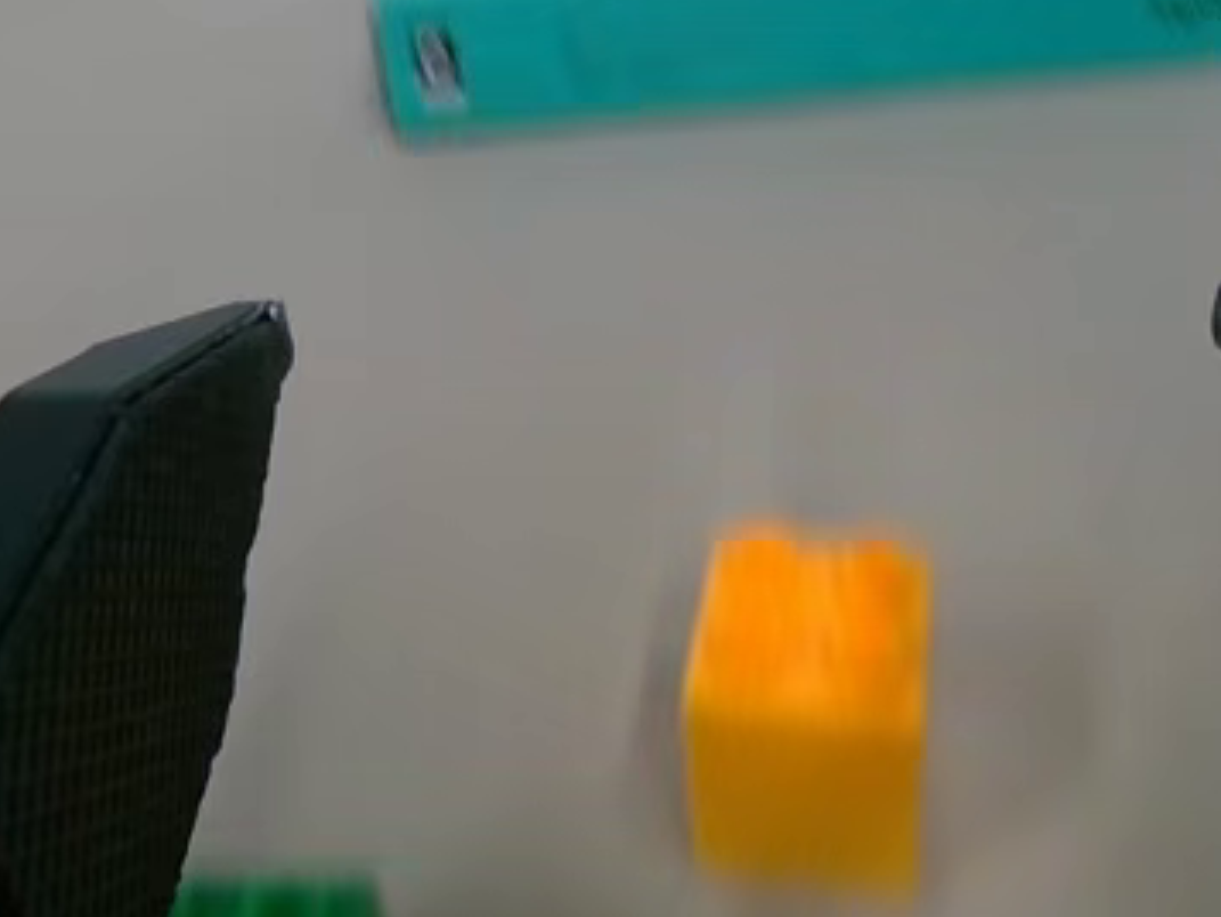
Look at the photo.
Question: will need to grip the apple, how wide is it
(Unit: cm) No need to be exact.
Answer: No apple visible

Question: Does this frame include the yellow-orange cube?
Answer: Yes

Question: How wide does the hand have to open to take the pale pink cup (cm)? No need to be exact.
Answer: Not in this picture

